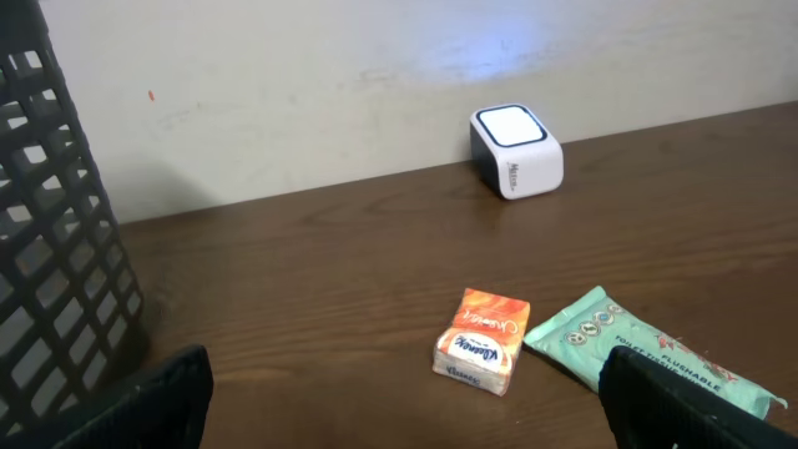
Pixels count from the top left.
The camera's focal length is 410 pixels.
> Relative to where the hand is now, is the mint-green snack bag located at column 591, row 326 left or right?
right
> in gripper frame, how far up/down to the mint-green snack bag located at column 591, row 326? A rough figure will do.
down by 0.13 meters
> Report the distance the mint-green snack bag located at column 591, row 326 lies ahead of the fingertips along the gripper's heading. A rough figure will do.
0.17 meters
